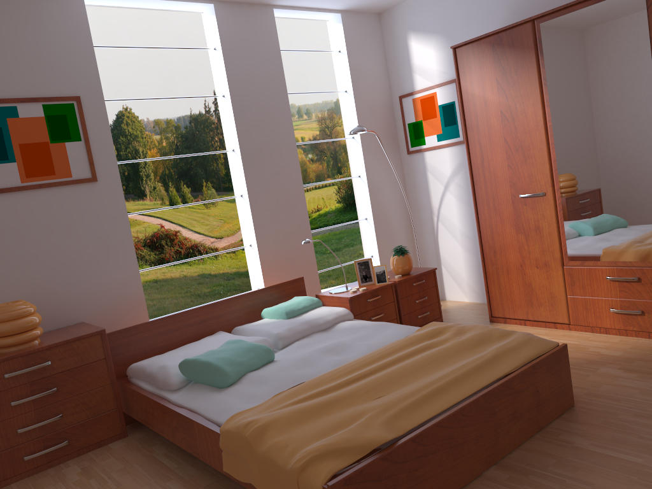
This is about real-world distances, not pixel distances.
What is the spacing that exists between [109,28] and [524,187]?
4.29 metres

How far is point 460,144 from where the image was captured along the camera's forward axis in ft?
15.1

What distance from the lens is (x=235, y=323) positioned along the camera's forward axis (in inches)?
147

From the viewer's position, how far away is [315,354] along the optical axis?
2974mm

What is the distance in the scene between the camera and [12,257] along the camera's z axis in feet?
10.4

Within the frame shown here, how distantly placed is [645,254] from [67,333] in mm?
3272

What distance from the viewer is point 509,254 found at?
391 centimetres

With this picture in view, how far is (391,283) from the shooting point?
401 centimetres

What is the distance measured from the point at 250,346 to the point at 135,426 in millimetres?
908

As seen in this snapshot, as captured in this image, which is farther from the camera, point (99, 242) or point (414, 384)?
point (99, 242)

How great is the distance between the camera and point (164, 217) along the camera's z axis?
19.3 feet

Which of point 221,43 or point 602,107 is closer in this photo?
point 602,107

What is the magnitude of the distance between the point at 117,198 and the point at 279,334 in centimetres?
134

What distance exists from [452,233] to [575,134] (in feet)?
5.31

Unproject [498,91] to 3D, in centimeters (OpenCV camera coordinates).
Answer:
(114, -101, 373)

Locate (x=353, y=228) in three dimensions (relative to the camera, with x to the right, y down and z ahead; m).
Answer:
(0.33, -0.20, 6.81)

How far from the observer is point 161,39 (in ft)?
19.2

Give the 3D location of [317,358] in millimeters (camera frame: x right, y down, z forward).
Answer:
(-45, 589, 2925)

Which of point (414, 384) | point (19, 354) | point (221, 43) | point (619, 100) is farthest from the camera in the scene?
point (221, 43)

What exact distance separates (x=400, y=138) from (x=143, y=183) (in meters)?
2.64

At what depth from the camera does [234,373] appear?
8.99ft

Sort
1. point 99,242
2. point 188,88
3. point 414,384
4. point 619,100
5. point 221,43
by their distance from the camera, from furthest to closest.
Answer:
point 188,88, point 221,43, point 99,242, point 619,100, point 414,384

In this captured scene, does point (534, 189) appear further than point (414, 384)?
Yes
